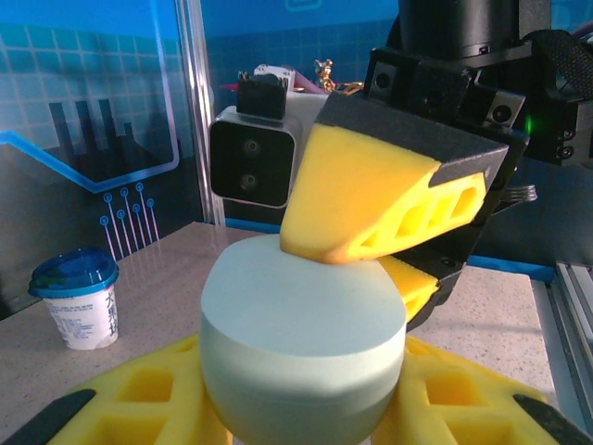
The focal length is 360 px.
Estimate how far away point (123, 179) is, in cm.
69.0
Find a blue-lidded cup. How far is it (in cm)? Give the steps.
Location: (75, 282)
Endpoints: (73, 250), (73, 348)
Apparent size = 348 - 250 = 98 px
Physical size ≈ 12.3 cm
Distance from the camera = focal length × physical size / apparent size = 360 × 12.3 / 98 = 45.2 cm
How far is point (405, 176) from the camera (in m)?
0.082
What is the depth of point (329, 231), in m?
0.082
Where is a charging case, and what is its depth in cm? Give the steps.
Location: (303, 336)
Endpoints: (199, 339), (404, 339)
Apparent size = 404 - 199 = 205 px
Physical size ≈ 3.7 cm
Distance from the camera = focal length × physical size / apparent size = 360 × 3.7 / 205 = 6.5 cm
